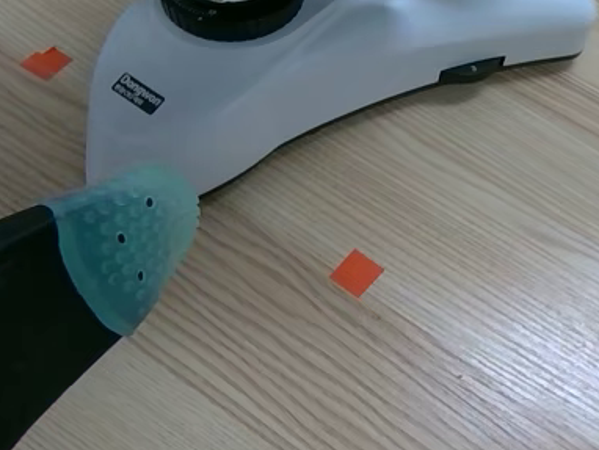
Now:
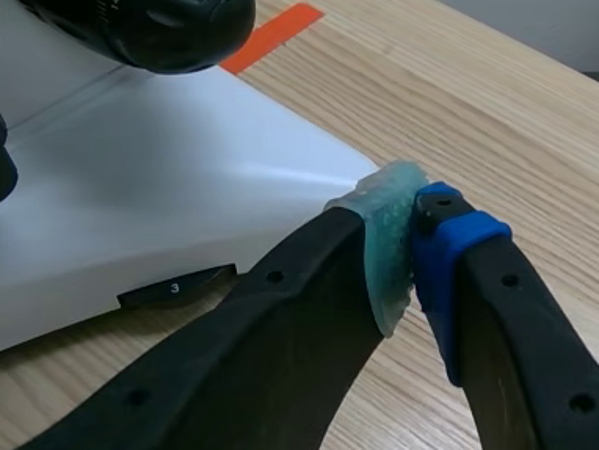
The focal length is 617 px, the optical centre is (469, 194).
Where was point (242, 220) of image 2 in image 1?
[517, 23]
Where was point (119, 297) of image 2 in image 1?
[441, 72]
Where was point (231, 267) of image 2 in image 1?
[502, 59]
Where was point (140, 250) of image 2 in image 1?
[464, 36]
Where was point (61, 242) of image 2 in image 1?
[428, 25]
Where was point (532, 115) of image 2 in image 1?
out of view
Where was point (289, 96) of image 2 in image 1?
out of view
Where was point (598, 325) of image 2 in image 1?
out of view
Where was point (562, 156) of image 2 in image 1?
out of view
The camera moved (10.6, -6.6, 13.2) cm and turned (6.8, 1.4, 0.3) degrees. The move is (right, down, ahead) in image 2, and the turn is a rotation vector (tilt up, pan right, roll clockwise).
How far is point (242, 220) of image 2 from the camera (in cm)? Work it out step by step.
Same point in image 1: (517, 23)
Lens distortion: small
Corrected for the turn = (517, 23) rotated by (-6.8, -1.4, -0.3) degrees = (500, 100)
Parallax in x = 500 - 242 = 258 px
Pixels from centre = 500 - 469 = 31 px
Depth = (focal length · move right - pixels from centre · move ahead) / parallax = (617 · 10.6 - 31 · 13.2) / 258 = (6540.2 - 409.2) / 258 = 6131 / 258 = 23.8 cm
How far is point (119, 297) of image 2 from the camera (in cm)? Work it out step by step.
Same point in image 1: (441, 72)
Lens distortion: small
Corrected for the turn = (441, 72) rotated by (-6.8, -1.4, -0.3) degrees = (426, 147)
Parallax in x = 426 - 119 = 307 px
Pixels from centre = 426 - 469 = -43 px
Depth = (focal length · move right - pixels from centre · move ahead) / parallax = (617 · 10.6 - (-43) · 13.2) / 307 = (6540.2 - (-567.6)) / 307 = 7107.8 / 307 = 23.2 cm
